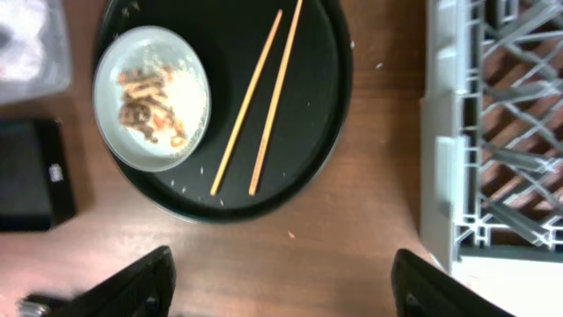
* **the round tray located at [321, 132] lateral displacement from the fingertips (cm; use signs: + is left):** -4.8
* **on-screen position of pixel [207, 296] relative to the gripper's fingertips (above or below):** below
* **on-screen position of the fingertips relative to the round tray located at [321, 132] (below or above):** below
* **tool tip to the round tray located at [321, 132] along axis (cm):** 24.7
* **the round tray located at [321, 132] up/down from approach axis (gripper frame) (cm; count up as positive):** -4.2
